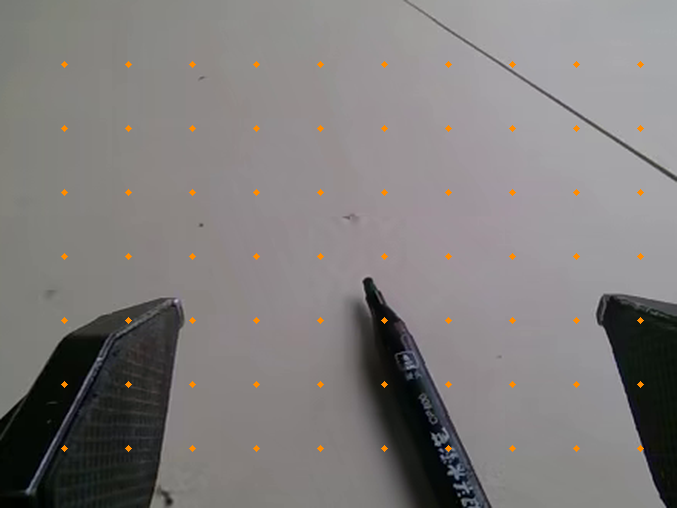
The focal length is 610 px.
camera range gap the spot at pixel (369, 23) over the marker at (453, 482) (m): 0.137
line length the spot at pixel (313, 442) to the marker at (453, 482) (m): 0.033
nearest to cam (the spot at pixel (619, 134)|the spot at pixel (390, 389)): spot at pixel (390, 389)
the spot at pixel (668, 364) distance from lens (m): 0.084
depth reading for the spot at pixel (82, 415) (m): 0.062
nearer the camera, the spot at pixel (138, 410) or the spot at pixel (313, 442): spot at pixel (138, 410)
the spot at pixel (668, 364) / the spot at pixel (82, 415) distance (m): 0.076
